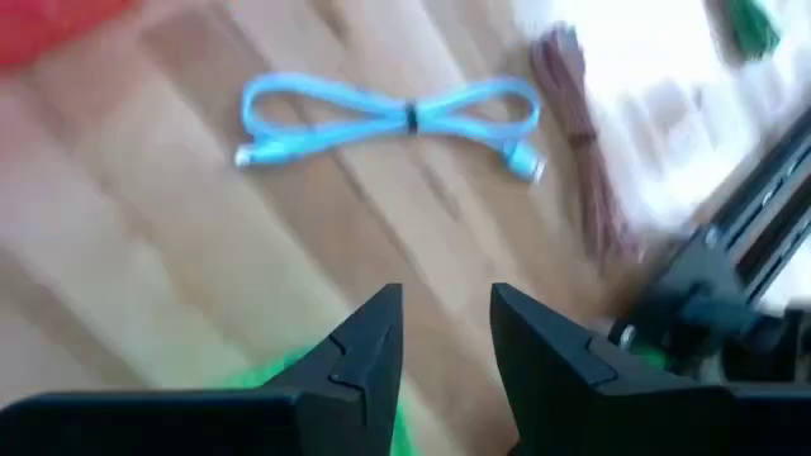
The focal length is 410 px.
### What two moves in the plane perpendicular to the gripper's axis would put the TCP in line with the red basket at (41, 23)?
left by 6.3 inches, then up by 3.0 inches

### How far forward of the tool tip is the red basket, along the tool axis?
3.4 inches

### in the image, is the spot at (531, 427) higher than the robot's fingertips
no

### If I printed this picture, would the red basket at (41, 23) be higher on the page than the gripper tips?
yes

